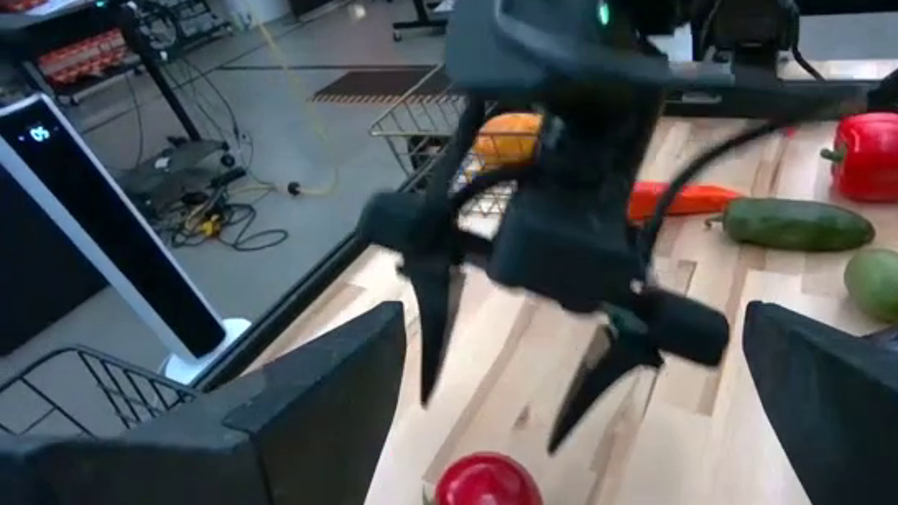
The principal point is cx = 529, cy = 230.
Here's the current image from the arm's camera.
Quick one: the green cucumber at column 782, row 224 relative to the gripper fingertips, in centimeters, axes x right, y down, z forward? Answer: (21.4, -2.4, 36.0)
